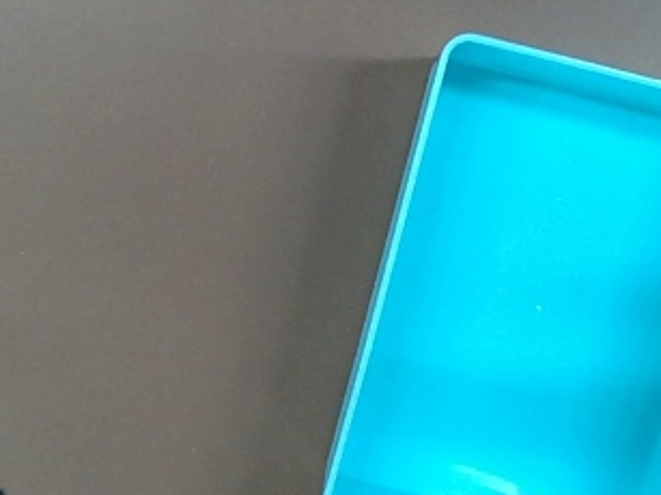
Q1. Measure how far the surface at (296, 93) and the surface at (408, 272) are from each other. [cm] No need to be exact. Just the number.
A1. 14

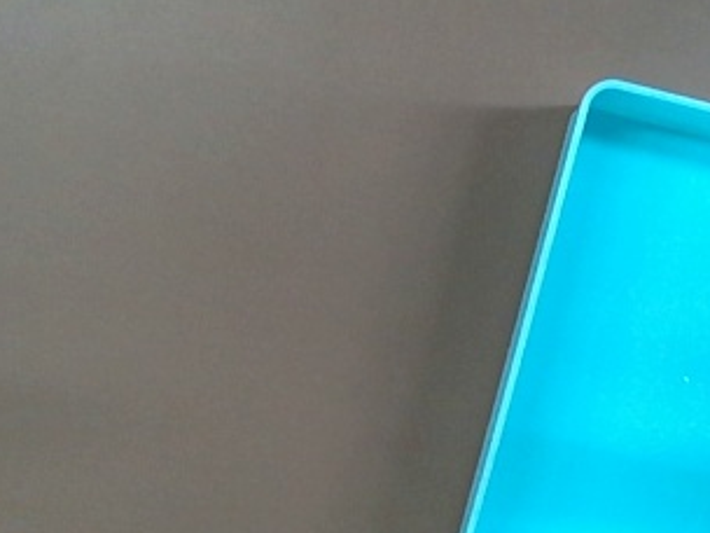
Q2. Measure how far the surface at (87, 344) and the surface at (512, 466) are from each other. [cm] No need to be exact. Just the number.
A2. 28

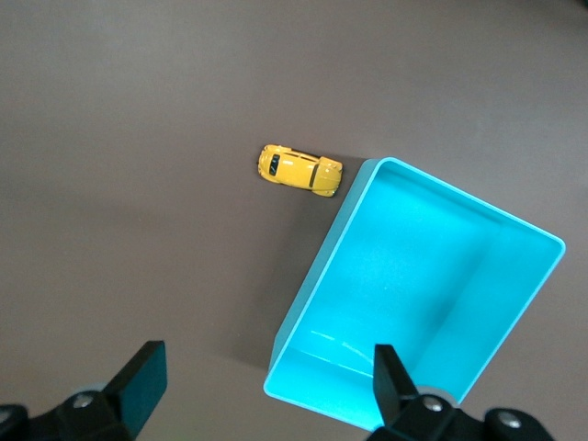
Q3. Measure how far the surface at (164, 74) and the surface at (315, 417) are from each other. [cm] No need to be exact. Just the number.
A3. 55

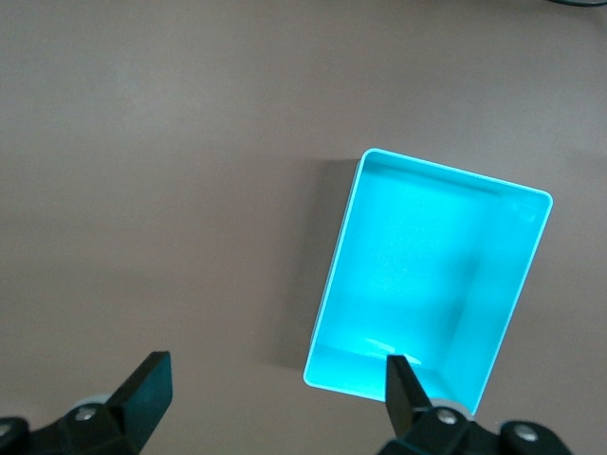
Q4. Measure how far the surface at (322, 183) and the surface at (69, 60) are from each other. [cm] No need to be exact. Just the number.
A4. 40

